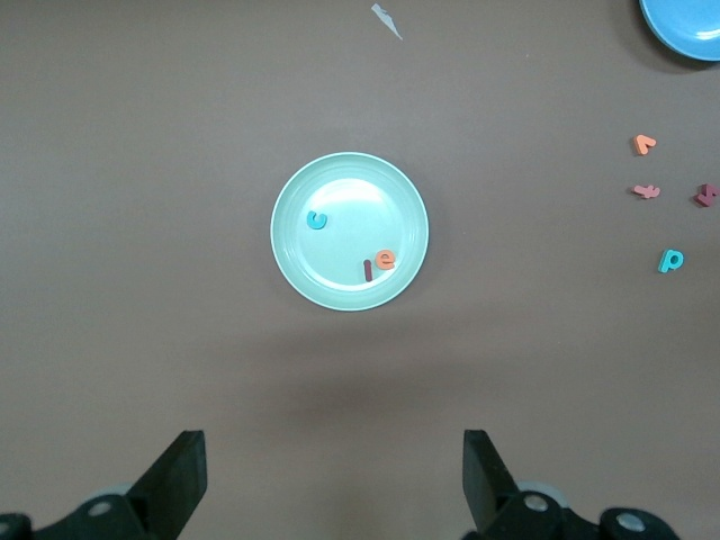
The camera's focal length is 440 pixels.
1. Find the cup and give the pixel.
not visible
2. Find the depth of the surface at (60, 100). Use millimeters. Say it as you would aloud.
five hundred fifty millimetres
